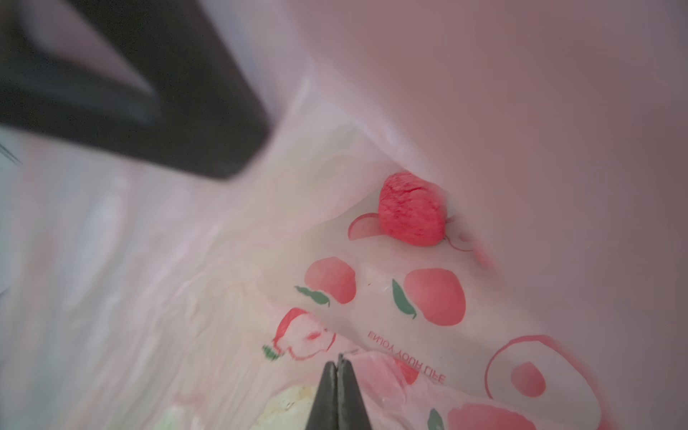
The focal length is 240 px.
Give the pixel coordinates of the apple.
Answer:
[411, 210]

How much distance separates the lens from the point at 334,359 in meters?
0.195

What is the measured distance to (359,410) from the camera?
0.068 meters

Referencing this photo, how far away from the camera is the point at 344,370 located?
3.34 inches
